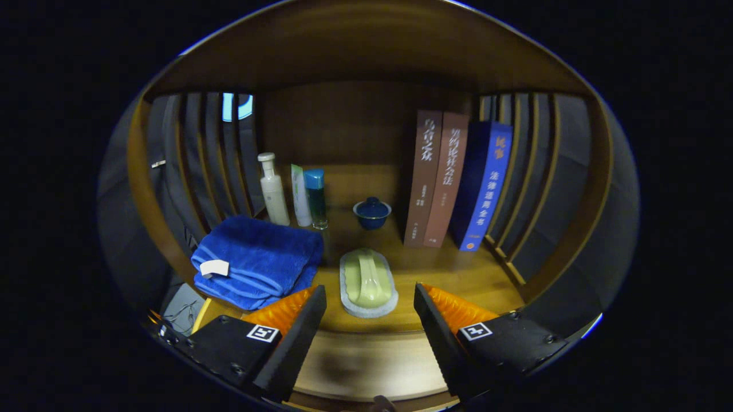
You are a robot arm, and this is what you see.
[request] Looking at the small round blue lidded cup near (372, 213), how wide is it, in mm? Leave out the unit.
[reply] 71
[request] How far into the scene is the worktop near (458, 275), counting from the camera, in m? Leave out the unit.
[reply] 0.266
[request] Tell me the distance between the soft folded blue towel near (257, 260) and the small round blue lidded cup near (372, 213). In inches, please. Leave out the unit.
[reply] 8.8
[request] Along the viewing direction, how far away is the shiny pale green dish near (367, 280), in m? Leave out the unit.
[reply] 0.209
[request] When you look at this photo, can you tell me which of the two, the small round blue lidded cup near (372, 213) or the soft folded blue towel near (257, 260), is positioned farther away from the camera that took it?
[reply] small round blue lidded cup
